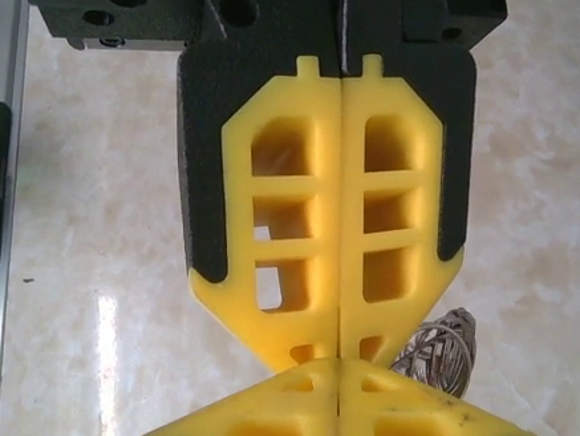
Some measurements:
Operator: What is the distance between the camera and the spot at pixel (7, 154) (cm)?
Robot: 57.7 centimeters
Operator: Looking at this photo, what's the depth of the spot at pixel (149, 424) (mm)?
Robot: 448 millimeters
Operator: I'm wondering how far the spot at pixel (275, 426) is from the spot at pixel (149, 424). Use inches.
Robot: 16.4 inches
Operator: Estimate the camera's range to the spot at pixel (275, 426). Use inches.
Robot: 2.9 inches
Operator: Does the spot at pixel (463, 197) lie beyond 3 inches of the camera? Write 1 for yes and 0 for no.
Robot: 1
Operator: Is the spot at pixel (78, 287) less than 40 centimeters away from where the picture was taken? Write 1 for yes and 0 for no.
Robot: 0
